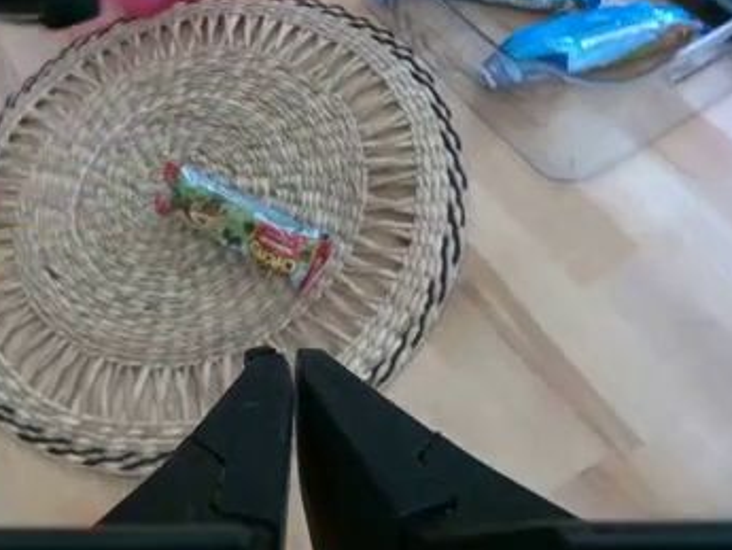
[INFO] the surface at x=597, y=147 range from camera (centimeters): 45
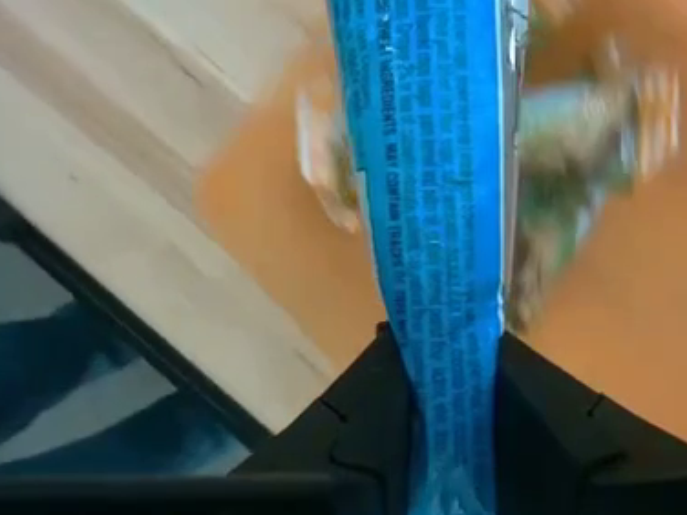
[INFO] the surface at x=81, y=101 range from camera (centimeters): 32
